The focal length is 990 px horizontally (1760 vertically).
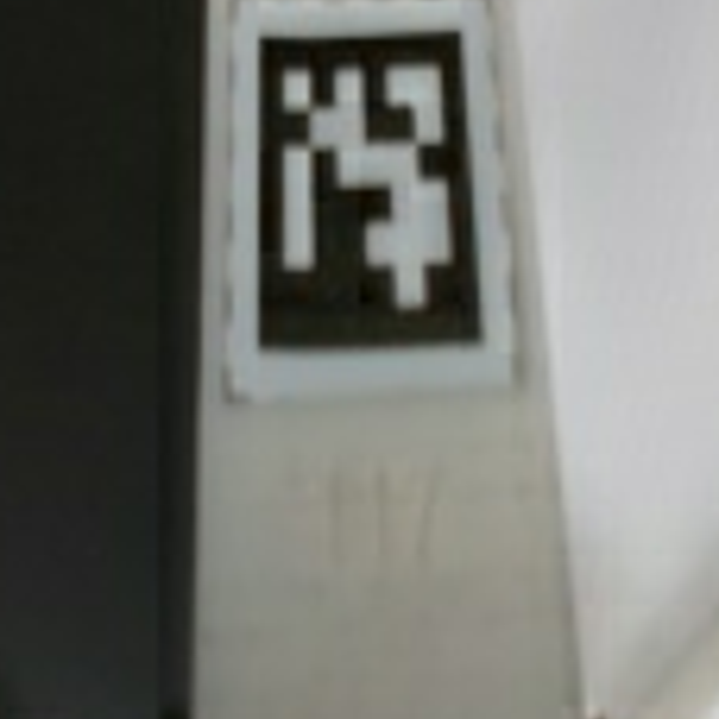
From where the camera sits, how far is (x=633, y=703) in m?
0.337

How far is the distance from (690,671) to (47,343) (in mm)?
218

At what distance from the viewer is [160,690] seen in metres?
0.330

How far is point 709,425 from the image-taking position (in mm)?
329

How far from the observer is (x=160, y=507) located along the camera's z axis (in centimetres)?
32.3

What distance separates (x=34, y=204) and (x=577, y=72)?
0.173 metres

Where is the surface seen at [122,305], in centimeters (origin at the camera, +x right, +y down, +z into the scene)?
(-7.6, -1.0, 31.6)

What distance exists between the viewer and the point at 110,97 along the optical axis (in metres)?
0.309

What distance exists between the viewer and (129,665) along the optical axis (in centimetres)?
32.8

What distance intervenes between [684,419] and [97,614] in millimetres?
194

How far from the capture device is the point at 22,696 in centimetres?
32.7

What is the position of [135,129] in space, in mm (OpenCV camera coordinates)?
(-71, -41, 310)

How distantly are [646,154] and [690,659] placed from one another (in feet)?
0.313

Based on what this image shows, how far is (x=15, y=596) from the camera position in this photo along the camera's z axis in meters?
0.323

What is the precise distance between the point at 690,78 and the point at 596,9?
3.3cm

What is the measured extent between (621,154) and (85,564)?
188 mm

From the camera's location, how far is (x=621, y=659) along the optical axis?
13.22 inches

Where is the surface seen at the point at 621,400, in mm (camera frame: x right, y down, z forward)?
(85, 7, 327)
